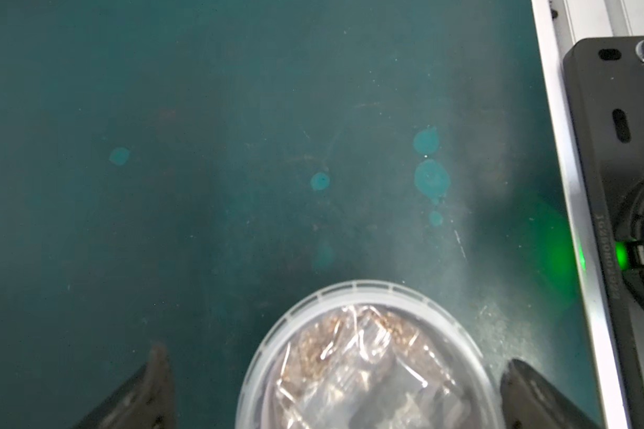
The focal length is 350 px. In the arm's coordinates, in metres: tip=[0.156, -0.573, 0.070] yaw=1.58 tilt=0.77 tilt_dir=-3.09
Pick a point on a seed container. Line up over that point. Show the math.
Seed container: at (371, 397)
Where the gripper would land: (338, 378)
Error right in the image ≈ 0.009 m
Error up in the image ≈ -0.003 m
Image right, in the arm's axes = (cos(yaw), sin(yaw)) = (cos(1.58), sin(1.58)) = (-0.009, 1.000)
Image up, in the arm's axes = (-sin(yaw), cos(yaw)) = (-1.000, -0.009)
Move = error right × image right + error up × image up = 0.009 × (-0.009, 1.000) + (-0.003) × (-1.000, -0.009) = (0.003, 0.009) m
Goal = tip + move = (0.156, -0.573) + (0.003, 0.009) = (0.159, -0.564) m
Length of the move = √(0.003² + 0.009²) = 0.009 m
Lined up already (within 0.02 m)? 0.009 < 0.02, so yes
